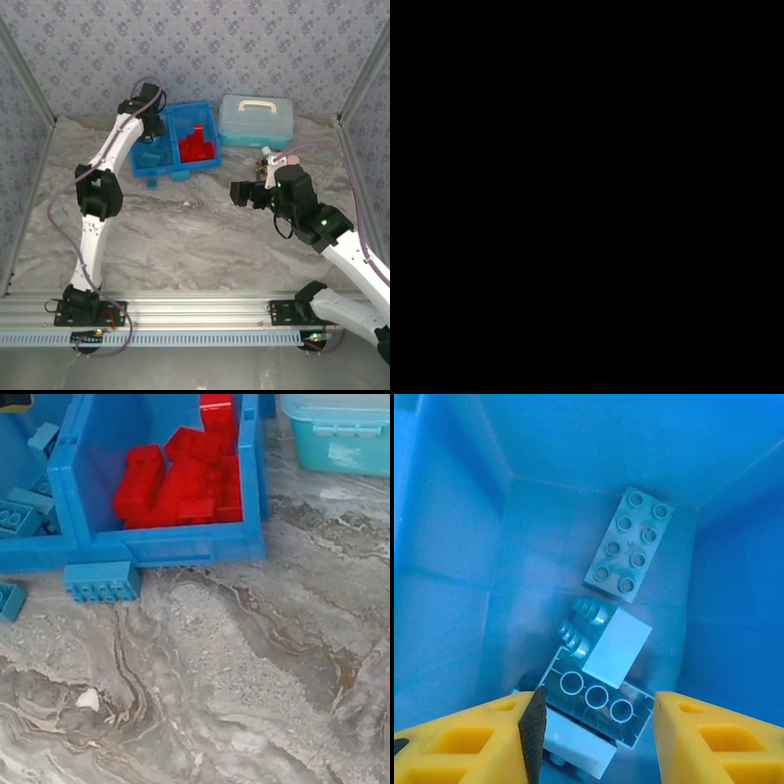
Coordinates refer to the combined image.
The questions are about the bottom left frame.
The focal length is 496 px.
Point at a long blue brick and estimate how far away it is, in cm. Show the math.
Position in the image: (103, 580)
Edges: (63, 581), (140, 581)
Size in the image = 140 - 63 = 77 px
Actual size ~ 6.7 cm
Distance = focal length * actual size / size in the image = 496 * 6.7 / 77 = 43.2 cm
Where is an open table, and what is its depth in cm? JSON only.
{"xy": [260, 720], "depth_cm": 35.4}
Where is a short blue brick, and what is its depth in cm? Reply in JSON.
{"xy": [1, 599], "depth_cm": 46.1}
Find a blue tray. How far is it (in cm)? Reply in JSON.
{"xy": [171, 545], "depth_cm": 39.6}
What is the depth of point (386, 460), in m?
0.407
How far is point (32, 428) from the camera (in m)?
0.592
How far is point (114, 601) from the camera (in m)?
0.442
